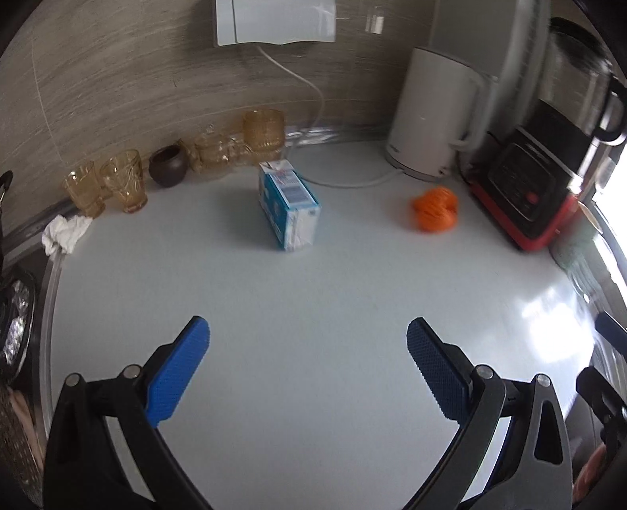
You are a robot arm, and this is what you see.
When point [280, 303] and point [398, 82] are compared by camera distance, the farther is point [398, 82].
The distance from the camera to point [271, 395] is 194mm.
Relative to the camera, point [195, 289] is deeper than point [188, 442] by 101mm.
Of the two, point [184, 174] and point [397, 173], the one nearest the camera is point [184, 174].
